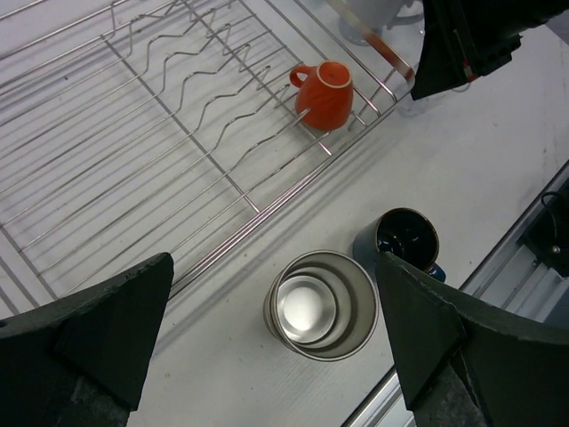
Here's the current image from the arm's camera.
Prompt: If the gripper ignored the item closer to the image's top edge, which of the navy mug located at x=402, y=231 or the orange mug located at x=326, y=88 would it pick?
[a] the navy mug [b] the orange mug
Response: [a] the navy mug

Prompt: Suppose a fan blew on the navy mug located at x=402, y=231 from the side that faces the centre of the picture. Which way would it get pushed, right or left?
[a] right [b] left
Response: [a] right

